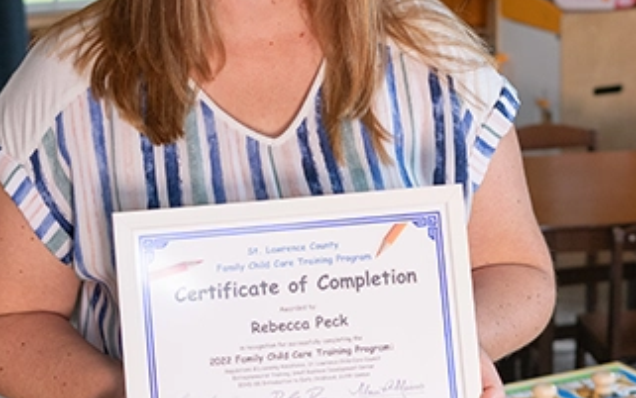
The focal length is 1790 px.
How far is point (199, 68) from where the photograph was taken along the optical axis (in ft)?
5.46

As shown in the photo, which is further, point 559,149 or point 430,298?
point 559,149

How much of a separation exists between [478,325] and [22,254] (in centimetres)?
44

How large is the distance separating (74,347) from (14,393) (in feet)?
0.23

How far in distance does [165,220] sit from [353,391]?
0.78 ft

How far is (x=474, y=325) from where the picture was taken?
1.68 meters

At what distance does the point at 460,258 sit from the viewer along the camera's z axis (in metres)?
1.67

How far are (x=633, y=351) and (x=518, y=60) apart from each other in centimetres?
192

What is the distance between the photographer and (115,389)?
1636mm

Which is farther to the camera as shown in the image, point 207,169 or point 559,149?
point 559,149

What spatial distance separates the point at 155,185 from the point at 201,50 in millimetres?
132

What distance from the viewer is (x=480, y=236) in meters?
1.79

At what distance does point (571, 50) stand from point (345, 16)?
13.3ft

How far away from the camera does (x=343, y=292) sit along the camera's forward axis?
65.8 inches

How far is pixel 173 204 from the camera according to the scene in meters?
1.68

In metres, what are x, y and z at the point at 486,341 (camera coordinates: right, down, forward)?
(0.16, 0.14, 1.73)

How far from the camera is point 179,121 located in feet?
5.40

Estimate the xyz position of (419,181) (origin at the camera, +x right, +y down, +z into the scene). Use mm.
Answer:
(98, -17, 1736)

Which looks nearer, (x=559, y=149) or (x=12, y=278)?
(x=12, y=278)

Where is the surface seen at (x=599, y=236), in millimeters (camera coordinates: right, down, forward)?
(657, 88, 4162)

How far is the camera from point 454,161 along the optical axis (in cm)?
174
